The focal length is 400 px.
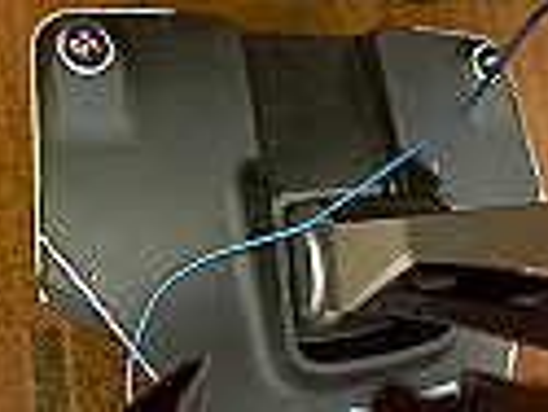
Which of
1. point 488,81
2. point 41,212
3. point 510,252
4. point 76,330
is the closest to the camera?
point 510,252

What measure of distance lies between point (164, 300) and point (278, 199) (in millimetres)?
144

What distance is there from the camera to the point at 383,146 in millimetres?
519

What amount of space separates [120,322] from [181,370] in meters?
0.275

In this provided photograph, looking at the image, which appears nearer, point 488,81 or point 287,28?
point 488,81

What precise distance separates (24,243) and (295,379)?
1.569 feet

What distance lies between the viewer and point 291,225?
1.215ft

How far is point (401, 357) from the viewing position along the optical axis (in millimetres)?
411

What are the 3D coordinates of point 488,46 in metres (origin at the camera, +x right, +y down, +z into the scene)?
(0.306, -0.229, 0.577)

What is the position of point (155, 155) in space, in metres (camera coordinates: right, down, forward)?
(-0.121, -0.051, 0.401)

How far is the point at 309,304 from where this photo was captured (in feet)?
1.156

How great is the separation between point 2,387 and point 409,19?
3.408 feet

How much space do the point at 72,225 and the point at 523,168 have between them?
0.583 meters

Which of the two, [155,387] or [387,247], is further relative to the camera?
[387,247]

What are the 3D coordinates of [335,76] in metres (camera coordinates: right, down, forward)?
(0.082, -0.175, 0.540)

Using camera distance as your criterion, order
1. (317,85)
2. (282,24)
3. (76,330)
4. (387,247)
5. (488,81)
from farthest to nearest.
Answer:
(282,24) → (76,330) → (317,85) → (488,81) → (387,247)

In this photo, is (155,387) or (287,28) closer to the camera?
(155,387)

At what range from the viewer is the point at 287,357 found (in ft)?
1.260

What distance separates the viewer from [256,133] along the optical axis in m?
0.440

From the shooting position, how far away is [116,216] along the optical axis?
378 millimetres

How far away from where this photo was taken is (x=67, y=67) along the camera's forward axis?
388mm

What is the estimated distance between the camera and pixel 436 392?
445 mm

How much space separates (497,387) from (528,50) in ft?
3.884
